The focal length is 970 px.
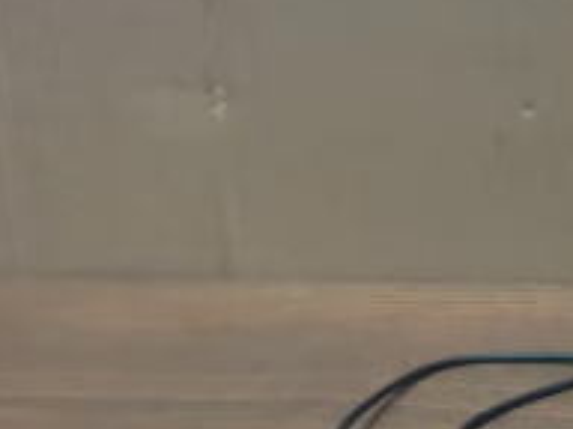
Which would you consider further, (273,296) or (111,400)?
(273,296)

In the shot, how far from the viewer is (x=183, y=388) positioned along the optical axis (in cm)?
52.0

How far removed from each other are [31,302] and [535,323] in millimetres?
316

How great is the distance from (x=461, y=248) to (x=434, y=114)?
8.8 centimetres

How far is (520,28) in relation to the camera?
56.8 cm

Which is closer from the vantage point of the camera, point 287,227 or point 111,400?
point 111,400

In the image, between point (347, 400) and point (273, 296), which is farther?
point (273, 296)

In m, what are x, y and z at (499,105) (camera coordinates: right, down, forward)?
(0.130, -0.066, 0.584)

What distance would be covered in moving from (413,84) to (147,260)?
0.703ft

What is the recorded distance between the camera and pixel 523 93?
0.58 meters

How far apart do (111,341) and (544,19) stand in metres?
0.31

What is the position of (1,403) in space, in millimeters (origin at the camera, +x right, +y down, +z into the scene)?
(-144, 99, 523)

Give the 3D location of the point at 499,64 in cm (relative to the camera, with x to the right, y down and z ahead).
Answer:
(12.8, -9.0, 57.7)

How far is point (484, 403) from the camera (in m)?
0.48

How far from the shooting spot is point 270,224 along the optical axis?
2.108 ft

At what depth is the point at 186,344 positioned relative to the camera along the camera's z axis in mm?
570

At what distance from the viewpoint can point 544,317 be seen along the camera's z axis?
567mm

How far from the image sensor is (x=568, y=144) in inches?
22.89

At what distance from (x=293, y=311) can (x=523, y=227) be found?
0.505ft

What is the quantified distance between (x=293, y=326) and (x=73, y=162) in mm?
186

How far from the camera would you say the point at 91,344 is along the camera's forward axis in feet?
1.90
